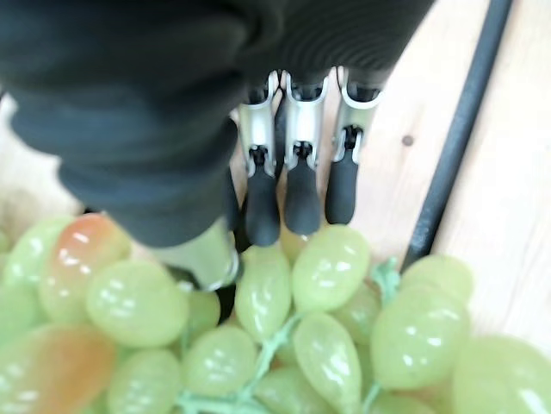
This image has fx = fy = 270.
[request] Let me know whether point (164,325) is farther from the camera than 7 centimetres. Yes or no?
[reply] yes
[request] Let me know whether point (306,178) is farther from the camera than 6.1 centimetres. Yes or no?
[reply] yes
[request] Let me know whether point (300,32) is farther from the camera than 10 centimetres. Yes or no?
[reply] no
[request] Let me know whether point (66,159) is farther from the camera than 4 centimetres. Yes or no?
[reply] yes
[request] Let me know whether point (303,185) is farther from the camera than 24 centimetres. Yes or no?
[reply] no
